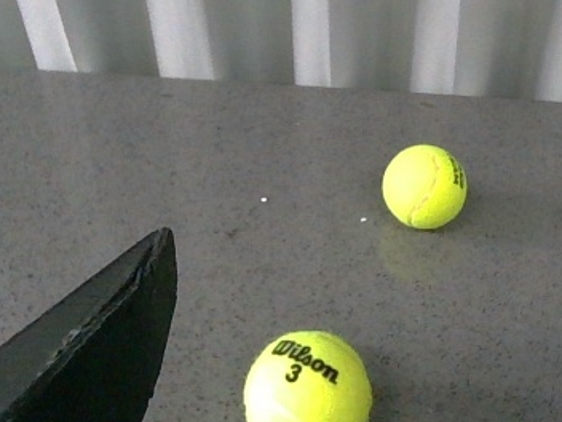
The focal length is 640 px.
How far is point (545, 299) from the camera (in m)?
0.465
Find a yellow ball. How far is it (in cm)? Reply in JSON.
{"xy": [307, 397], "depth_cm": 32.4}
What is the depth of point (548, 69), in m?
0.713
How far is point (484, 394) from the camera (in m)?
0.396
